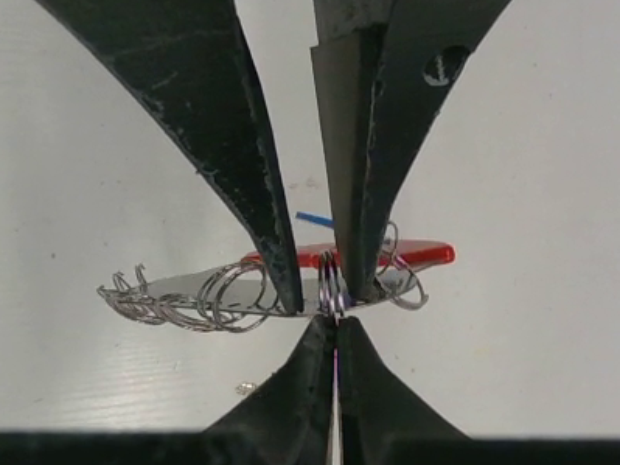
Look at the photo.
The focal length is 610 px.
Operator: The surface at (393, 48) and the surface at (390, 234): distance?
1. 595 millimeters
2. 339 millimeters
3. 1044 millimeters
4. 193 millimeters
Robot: 2
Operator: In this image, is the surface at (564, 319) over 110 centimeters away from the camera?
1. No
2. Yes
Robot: 1
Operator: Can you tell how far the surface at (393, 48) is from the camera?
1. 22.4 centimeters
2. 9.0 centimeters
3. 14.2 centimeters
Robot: 2
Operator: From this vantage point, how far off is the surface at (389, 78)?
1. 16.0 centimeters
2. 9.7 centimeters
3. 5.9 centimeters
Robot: 2
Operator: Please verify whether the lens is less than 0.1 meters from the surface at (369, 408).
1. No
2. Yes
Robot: 2
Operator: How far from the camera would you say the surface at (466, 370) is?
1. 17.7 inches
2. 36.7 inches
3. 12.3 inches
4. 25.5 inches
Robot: 1
